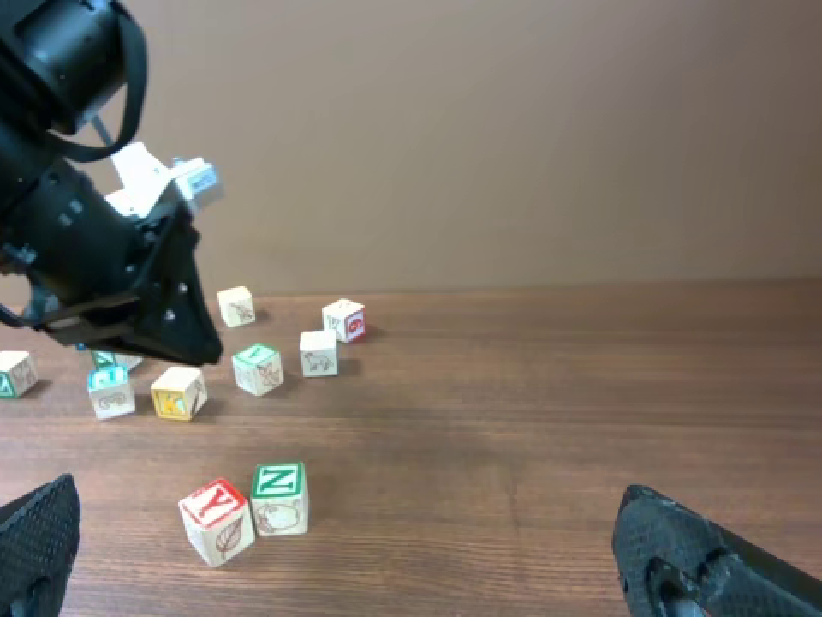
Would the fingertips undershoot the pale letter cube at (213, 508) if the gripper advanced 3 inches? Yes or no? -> yes
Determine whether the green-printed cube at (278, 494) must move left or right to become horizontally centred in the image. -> right
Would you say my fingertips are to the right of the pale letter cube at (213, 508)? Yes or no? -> yes
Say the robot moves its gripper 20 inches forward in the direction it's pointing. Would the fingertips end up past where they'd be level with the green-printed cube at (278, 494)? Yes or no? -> yes
